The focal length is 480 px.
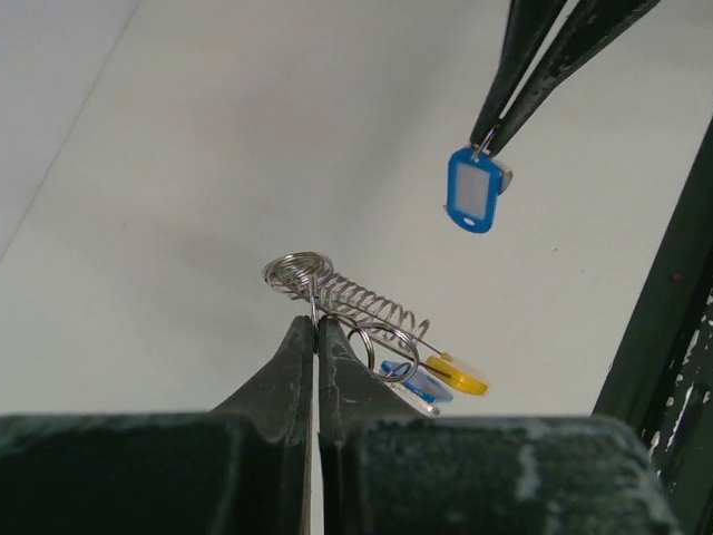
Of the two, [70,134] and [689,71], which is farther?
[70,134]

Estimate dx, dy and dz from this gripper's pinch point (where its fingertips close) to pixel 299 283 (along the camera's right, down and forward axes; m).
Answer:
(-0.006, -0.013, 0.008)

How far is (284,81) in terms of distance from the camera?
54.7cm

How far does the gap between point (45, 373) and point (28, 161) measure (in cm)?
28.3

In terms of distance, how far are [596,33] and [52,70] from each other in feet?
2.205

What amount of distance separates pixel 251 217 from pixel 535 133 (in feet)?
0.953

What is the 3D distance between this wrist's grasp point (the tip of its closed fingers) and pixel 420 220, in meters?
0.319

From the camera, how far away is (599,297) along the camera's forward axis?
0.391 meters

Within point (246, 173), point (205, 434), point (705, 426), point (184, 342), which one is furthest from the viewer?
point (246, 173)

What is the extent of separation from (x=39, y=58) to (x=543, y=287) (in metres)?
0.641

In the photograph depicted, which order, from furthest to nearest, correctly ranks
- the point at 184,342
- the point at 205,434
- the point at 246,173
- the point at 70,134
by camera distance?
the point at 70,134, the point at 246,173, the point at 184,342, the point at 205,434

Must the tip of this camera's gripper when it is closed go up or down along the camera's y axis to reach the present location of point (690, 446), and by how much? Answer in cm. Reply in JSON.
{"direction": "down", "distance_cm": 10.6}

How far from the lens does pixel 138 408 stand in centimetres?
49.2

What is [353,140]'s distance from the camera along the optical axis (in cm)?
49.9

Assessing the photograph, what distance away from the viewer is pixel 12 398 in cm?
54.8

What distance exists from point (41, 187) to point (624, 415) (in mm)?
719

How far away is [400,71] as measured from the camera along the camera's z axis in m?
0.503

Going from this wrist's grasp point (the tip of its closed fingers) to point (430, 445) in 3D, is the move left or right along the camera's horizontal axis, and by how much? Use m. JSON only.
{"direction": "right", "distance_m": 0.018}

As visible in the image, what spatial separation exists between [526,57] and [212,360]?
1.359 feet

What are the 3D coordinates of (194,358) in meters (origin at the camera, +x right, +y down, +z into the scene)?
(-0.169, 0.095, 0.488)

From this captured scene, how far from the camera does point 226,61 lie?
1.915 feet

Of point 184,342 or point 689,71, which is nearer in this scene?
point 689,71

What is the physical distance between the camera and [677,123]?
409 mm

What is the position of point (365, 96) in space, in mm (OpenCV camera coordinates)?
(9, -180, 509)

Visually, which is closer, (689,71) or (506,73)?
(506,73)

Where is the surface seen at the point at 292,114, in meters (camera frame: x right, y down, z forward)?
(-0.072, -0.170, 0.532)

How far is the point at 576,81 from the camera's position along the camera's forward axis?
17.45 inches
